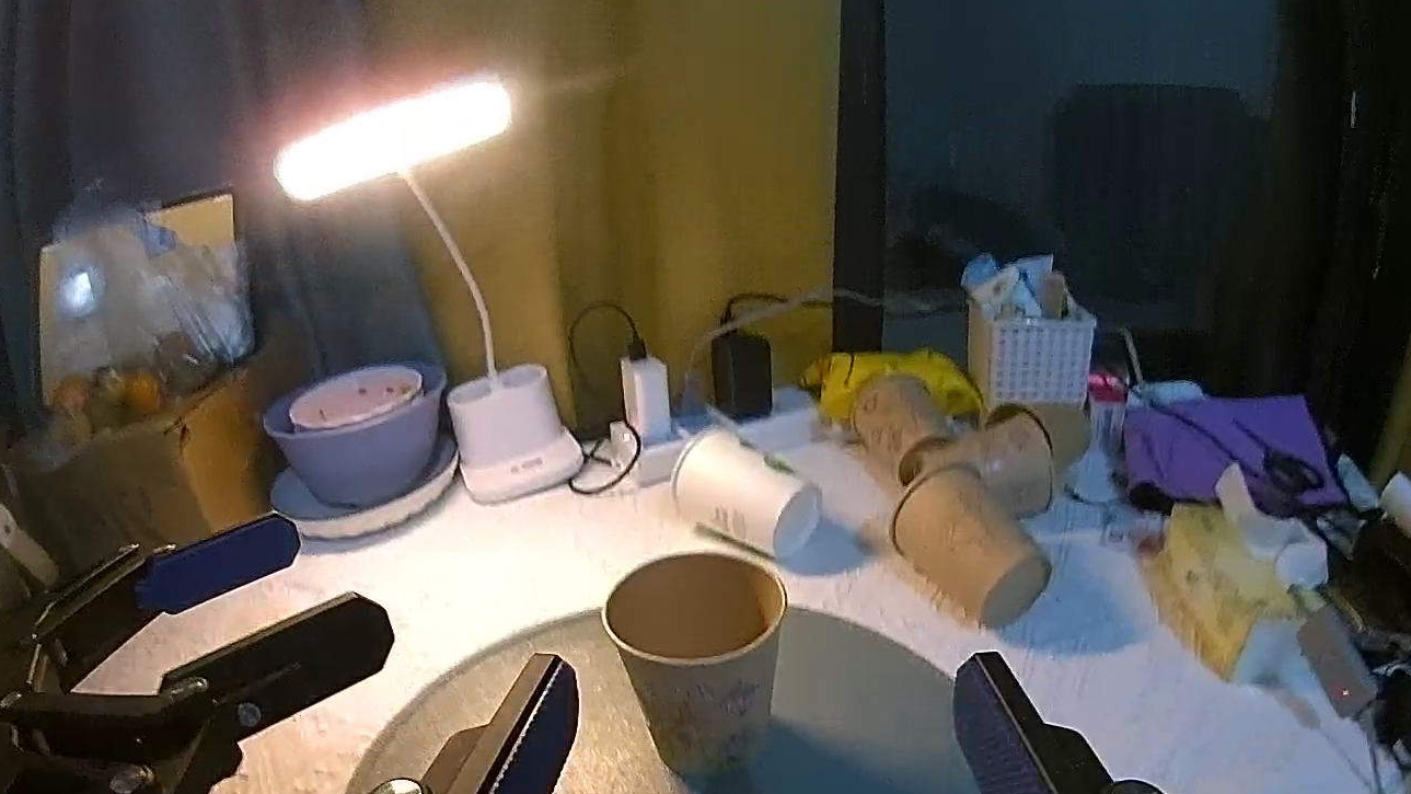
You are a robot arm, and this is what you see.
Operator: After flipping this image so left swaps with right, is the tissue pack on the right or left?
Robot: Left.
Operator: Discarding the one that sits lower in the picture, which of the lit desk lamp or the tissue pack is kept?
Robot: The lit desk lamp.
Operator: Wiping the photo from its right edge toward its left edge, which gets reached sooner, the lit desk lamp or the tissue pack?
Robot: The tissue pack.
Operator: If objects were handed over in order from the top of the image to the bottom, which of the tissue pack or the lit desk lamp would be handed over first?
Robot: The lit desk lamp.
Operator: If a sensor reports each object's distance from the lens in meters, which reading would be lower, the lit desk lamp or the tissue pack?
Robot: The tissue pack.
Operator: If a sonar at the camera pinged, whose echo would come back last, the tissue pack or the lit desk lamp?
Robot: The lit desk lamp.
